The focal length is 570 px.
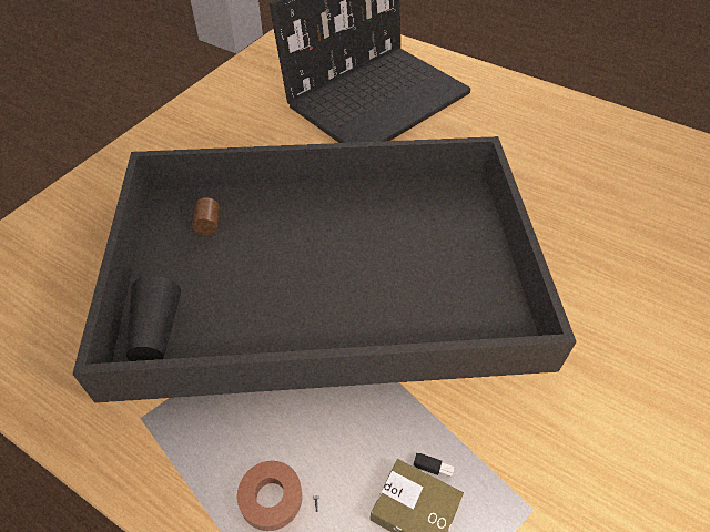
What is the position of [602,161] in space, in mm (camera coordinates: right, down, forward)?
(447, -189, 1020)

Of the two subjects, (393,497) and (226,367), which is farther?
(226,367)

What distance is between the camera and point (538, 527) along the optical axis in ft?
2.05

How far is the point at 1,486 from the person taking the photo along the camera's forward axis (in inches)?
51.75

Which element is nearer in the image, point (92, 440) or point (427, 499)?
point (427, 499)

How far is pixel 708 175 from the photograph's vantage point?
998mm

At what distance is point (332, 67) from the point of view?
1.13 meters

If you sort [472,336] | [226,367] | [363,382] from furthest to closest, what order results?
[472,336]
[363,382]
[226,367]

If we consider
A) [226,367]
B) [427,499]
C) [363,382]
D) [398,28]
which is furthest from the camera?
[398,28]

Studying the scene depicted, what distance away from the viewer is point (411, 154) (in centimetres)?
94.2

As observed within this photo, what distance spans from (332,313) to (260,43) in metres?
0.75

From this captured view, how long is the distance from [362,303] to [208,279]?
0.758ft

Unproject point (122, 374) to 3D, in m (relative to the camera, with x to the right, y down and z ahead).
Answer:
(-0.273, 0.127, 0.664)

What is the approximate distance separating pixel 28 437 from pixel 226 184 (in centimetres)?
47.7

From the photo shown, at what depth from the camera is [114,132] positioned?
7.040ft

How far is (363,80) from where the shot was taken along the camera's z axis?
1152 millimetres

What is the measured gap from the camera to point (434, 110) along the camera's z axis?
109.2 centimetres

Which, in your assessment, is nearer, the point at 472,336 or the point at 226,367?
the point at 226,367

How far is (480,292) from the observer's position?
82.7cm

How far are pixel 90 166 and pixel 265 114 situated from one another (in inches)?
13.06

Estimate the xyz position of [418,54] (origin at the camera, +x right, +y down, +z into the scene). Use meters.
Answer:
(0.140, -0.463, 1.239)

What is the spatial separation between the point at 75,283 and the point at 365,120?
1.891 feet

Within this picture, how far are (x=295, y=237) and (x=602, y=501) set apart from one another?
548mm
